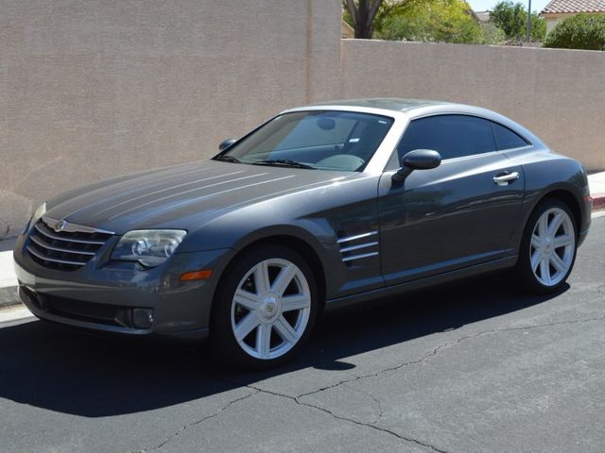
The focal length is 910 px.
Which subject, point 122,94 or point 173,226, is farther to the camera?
point 122,94

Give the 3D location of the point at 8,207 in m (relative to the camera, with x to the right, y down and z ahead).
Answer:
(-3.05, -0.20, 9.41)

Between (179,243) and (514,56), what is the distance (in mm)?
11035

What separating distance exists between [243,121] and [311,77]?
1212 millimetres

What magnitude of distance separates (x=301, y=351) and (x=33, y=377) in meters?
1.61

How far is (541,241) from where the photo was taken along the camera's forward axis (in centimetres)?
699

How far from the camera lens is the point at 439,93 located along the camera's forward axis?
45.1 ft

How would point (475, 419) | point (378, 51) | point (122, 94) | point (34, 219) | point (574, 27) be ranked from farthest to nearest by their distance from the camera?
point (574, 27) > point (378, 51) > point (122, 94) > point (34, 219) > point (475, 419)

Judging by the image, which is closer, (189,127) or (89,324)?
(89,324)

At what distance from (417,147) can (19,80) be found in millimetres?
4889

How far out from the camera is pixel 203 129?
1080 cm

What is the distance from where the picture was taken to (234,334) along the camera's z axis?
511 centimetres

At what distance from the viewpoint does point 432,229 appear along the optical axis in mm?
6031

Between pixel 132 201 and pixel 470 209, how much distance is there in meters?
2.34

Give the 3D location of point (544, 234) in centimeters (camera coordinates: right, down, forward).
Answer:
(187, 6, 700)

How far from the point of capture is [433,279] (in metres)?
6.14

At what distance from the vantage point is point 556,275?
716cm

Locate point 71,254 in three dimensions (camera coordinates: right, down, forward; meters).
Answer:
(-1.30, 0.16, 5.10)

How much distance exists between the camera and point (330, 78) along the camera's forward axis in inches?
472

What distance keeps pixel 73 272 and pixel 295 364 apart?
56.0 inches

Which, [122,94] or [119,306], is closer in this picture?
[119,306]

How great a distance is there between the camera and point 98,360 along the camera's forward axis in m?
5.49

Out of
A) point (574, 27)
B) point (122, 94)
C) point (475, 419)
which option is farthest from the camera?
point (574, 27)
